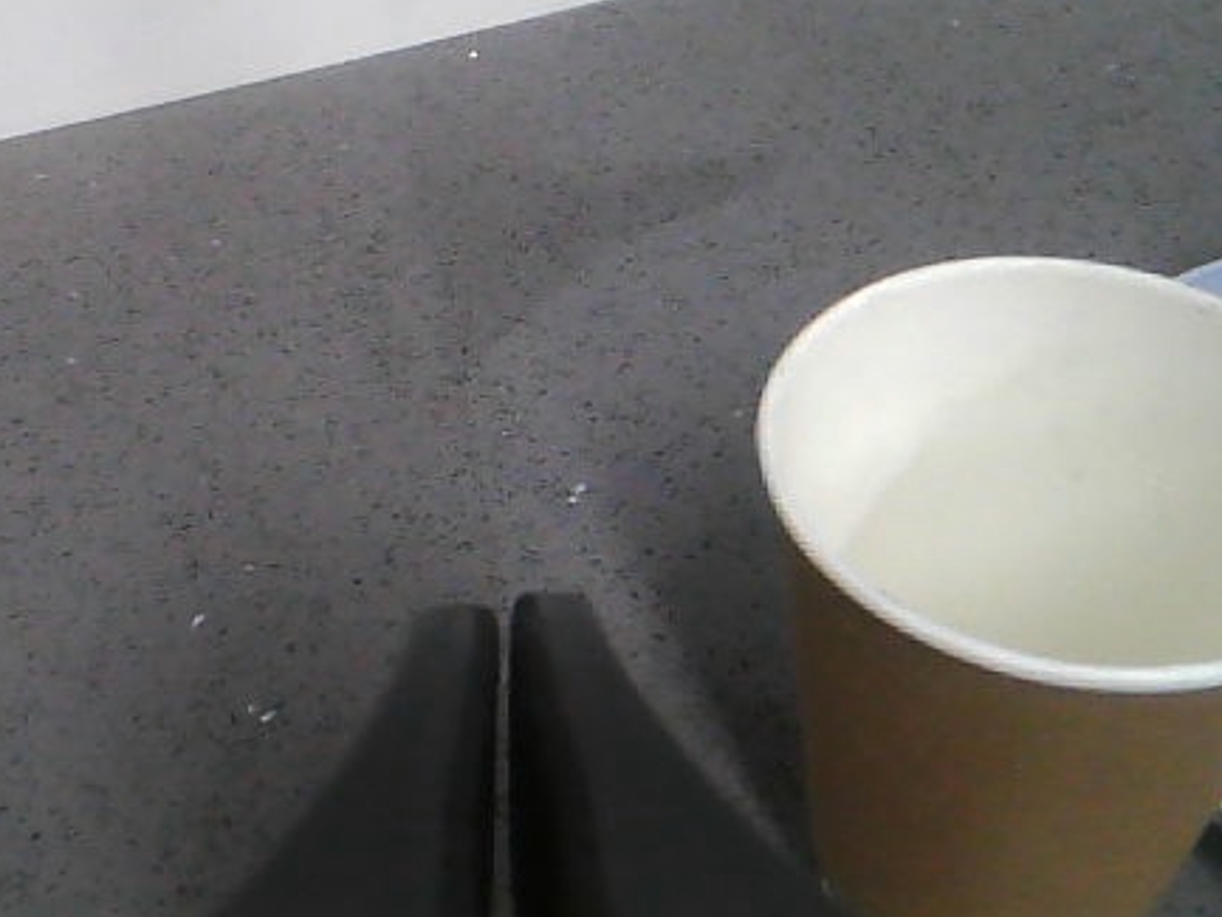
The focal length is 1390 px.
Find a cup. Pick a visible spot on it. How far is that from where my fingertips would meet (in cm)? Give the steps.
Where the fingertips would meet: at (496, 687), depth ~ 12.0 cm
Cup: at (1085, 506), depth ~ 25.0 cm
Ahead = object depth - fingertip depth = 25.0 - 12.0 = 13.0 cm
Right of the fingertips ~ 10.5 cm
Down from the fingertips ~ 0.0 cm
Total distance = sqrt(ahead**2 + right**2 + down**2) = sqrt(13.0**2 + 10.5**2 + 0.0**2) = 16.7 cm
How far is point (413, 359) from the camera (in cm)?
43.4
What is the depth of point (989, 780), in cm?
20.8
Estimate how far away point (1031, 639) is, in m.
0.257
